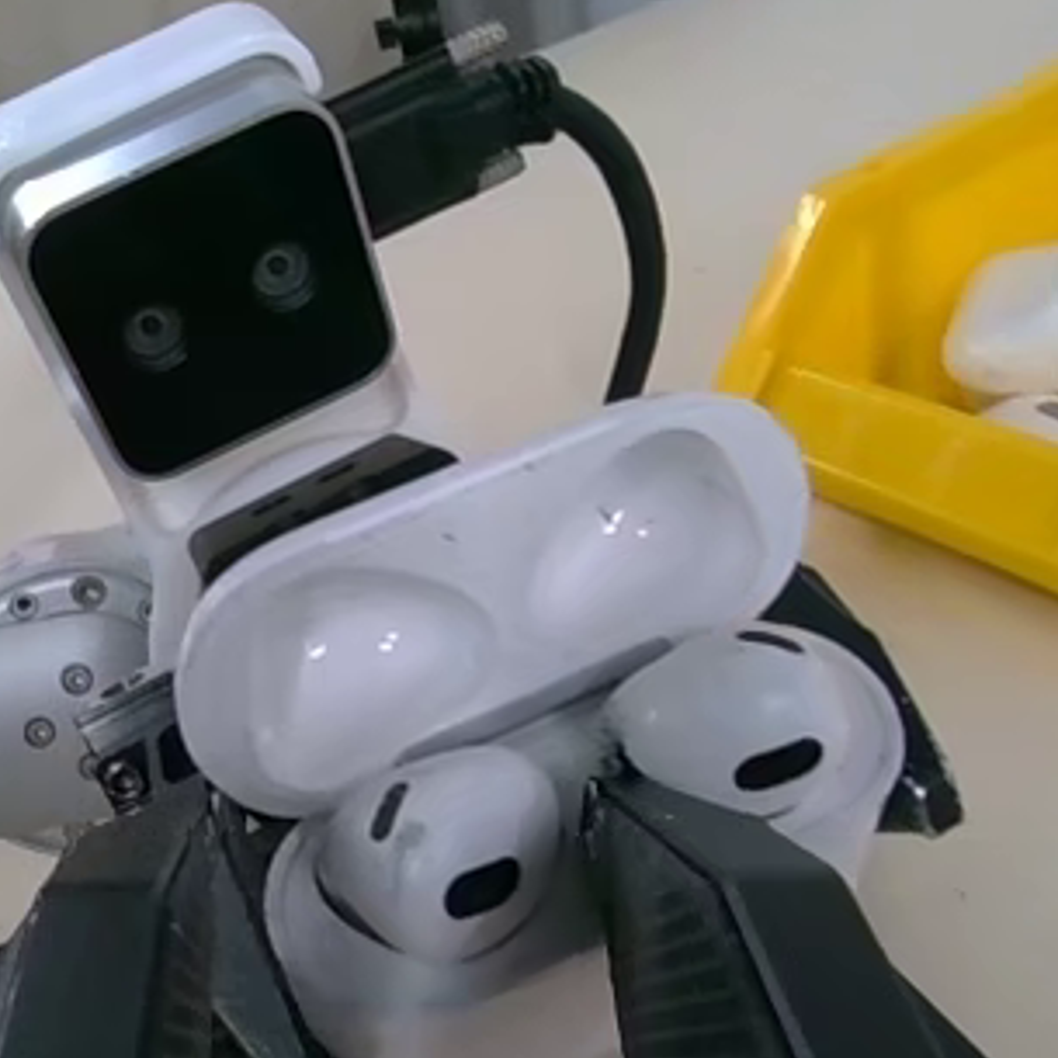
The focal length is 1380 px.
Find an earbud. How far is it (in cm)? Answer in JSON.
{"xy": [438, 855], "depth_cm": 10.8}
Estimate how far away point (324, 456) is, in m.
0.187
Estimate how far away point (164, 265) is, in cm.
16.4
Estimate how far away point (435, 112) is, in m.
0.182
